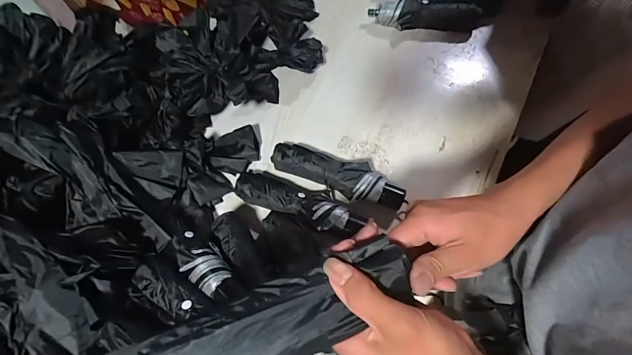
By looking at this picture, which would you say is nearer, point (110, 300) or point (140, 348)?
point (140, 348)

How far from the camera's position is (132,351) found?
21.6 cm

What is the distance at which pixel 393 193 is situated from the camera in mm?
547

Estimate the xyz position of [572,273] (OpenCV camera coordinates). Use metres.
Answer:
(0.200, 0.075, 0.253)

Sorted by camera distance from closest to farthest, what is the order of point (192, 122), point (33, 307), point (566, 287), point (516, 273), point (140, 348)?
1. point (140, 348)
2. point (566, 287)
3. point (516, 273)
4. point (33, 307)
5. point (192, 122)

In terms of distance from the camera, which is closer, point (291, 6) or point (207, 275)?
point (207, 275)

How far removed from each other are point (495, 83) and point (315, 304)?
61.0cm

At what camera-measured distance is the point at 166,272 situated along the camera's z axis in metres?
0.449

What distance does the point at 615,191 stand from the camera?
0.244 meters

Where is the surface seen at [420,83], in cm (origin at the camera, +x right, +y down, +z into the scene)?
(21.3, -19.2, 66.1)

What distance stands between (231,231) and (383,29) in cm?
53.8

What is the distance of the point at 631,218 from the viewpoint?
0.215m

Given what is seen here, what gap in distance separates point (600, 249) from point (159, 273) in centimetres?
48.4

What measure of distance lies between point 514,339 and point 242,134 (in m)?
0.491

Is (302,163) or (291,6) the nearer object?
(302,163)

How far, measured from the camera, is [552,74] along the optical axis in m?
0.707

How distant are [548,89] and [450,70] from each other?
0.865 feet

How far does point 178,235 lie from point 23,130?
0.809ft

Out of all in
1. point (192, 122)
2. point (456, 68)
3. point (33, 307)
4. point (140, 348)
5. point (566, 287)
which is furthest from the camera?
point (456, 68)

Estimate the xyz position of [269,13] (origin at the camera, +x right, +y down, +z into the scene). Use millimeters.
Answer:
(-99, -352, 694)

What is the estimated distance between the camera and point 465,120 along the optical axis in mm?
621

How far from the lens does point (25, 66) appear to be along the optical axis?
0.474m

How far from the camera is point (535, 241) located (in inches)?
11.75
